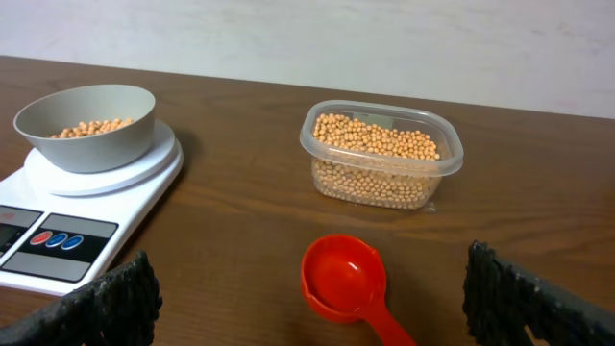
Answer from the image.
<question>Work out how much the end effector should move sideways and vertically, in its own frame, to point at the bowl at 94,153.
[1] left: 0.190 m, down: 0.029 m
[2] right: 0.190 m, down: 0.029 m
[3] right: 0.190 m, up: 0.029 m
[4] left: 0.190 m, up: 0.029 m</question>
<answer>1</answer>
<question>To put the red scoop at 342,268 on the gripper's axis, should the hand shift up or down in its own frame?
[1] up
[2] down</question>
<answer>2</answer>
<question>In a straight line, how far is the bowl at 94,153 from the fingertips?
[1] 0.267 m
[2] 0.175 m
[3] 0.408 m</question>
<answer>1</answer>
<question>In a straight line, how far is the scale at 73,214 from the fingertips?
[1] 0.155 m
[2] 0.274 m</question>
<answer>2</answer>
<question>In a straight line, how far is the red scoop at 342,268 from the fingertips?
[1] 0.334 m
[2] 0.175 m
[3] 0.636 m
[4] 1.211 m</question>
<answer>2</answer>
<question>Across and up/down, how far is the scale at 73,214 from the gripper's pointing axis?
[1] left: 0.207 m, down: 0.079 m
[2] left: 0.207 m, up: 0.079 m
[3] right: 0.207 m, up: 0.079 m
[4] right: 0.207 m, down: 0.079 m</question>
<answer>1</answer>
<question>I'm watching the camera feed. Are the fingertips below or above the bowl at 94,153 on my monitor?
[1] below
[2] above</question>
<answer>1</answer>
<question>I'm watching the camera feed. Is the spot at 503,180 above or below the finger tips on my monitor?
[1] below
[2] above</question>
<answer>2</answer>
